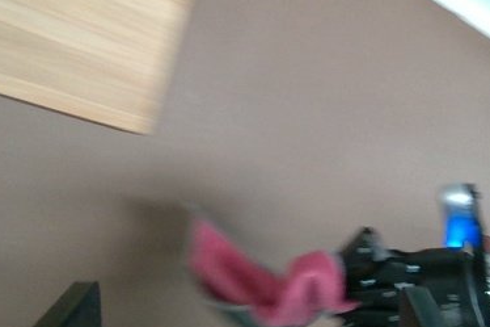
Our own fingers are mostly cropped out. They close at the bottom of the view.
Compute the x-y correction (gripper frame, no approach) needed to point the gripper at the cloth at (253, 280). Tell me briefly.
Shift 0.015 m to the left and 0.091 m down.
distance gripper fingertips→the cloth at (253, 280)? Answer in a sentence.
Distance from the claw tips to the cloth at (253, 280) is estimated at 0.266 m.
